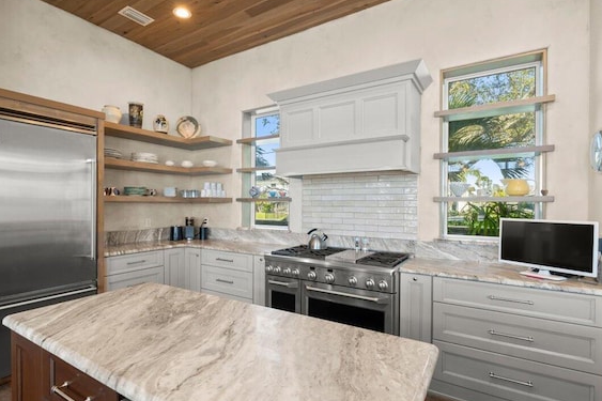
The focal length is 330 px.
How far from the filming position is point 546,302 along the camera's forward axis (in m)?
2.05

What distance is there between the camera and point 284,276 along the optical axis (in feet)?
9.60

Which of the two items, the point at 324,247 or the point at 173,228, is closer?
the point at 324,247

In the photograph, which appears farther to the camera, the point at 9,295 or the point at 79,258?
the point at 79,258

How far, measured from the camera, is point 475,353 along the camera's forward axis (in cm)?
226

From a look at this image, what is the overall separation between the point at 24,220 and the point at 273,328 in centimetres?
234

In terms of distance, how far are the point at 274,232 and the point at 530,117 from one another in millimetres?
2660

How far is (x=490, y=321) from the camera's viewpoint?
87.1 inches

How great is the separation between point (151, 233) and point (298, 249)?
6.60 feet

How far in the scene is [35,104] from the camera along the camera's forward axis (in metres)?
2.51

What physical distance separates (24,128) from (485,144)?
3700mm

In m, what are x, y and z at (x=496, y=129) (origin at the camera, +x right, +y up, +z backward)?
(1.63, 0.59, -2.85)

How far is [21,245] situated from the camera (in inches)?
93.9

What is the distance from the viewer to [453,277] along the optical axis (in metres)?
2.31

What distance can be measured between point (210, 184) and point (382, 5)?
2727 millimetres

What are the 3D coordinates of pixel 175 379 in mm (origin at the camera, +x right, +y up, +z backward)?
(-327, -465, -841)

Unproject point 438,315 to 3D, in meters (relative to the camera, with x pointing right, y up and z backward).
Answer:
(0.97, -0.81, -2.36)

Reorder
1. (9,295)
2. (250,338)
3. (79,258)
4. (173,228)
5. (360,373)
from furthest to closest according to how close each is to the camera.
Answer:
(173,228)
(79,258)
(9,295)
(250,338)
(360,373)

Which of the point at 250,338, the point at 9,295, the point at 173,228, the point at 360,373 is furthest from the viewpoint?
the point at 173,228

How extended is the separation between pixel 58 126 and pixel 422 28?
328 cm

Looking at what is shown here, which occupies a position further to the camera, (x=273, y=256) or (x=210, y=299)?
(x=273, y=256)

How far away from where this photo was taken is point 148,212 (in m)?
4.04

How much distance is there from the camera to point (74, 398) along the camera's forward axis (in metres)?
1.04
